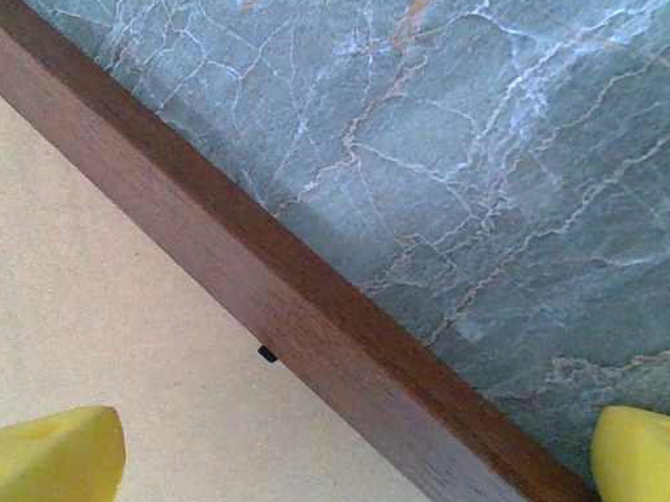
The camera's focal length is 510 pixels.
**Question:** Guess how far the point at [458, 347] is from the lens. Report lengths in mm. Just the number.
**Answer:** 100

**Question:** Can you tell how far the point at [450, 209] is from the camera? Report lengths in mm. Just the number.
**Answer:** 95

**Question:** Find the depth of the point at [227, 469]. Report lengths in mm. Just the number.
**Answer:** 139

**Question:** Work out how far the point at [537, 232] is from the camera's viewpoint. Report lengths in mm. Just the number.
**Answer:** 88

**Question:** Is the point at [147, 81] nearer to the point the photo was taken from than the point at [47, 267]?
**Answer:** yep

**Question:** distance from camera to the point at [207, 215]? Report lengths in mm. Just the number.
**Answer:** 102

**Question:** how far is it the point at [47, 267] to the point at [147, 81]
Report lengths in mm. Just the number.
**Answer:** 69

